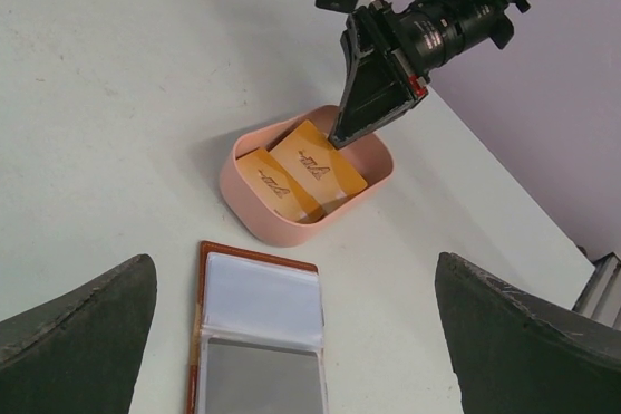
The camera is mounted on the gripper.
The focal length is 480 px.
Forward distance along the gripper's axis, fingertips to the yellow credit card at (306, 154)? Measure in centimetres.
roughly 24.1 cm
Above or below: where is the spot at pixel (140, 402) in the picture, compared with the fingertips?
below
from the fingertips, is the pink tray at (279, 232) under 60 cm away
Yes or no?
yes
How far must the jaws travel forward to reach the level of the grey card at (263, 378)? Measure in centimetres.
roughly 3.6 cm
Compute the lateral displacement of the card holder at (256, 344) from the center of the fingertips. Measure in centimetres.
2.9 cm to the left
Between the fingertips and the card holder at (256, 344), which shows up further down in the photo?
the card holder at (256, 344)
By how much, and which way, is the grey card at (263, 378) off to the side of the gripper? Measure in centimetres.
2.3 cm to the left
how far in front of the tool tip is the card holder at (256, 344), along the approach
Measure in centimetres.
roughly 6.0 cm
